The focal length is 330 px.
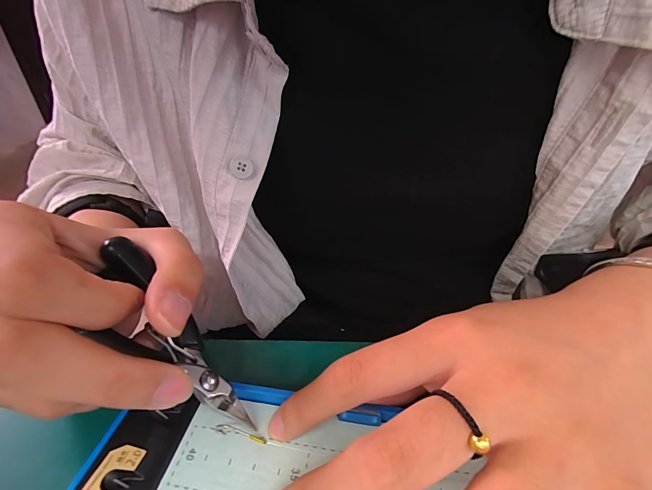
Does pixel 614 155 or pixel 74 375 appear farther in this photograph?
pixel 614 155

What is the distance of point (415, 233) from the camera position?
27.4 cm

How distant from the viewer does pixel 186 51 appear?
175 millimetres

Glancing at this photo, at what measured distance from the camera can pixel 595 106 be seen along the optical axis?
161 mm

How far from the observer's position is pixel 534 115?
0.223 m

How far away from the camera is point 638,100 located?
0.148 meters

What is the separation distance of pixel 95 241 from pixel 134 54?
0.414ft

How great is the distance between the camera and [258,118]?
18.6 centimetres

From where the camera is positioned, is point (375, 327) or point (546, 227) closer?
point (546, 227)

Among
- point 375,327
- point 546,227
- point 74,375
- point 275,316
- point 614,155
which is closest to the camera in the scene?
point 74,375

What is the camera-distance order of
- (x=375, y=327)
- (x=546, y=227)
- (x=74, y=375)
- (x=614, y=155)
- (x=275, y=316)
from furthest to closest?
(x=375, y=327), (x=275, y=316), (x=546, y=227), (x=614, y=155), (x=74, y=375)

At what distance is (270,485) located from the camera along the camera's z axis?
0.402 feet

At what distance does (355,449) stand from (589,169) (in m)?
0.176

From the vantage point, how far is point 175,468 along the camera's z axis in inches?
5.00

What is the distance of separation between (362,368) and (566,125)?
0.539 feet

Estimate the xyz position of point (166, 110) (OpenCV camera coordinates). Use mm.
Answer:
(-102, -86, 209)

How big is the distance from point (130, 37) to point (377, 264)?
0.231m

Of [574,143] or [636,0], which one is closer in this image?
[636,0]

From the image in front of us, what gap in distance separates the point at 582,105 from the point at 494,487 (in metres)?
0.178

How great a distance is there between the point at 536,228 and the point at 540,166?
0.037 metres

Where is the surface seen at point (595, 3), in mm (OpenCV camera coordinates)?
(118, -106, 143)

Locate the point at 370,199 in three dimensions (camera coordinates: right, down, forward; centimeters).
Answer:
(3.8, -3.9, 28.2)

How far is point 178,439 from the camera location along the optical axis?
0.443 feet
